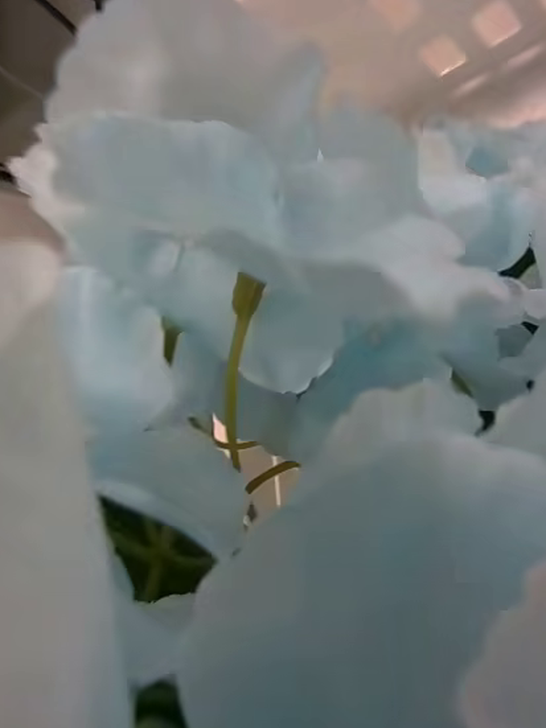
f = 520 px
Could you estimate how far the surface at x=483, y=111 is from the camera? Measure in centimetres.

24.6 cm.

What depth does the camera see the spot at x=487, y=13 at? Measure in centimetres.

21.1 cm.

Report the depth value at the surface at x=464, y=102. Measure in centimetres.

24.9 cm.

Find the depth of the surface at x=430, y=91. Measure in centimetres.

24.8 cm.

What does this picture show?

It is a close-up of pale petals with thin stems and dark gaps between them, and a pinkish surface with square holes behind.

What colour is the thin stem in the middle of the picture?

The thin stem is olive green.

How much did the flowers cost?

The photo doesn't show what the flowers cost, so I can't tell.

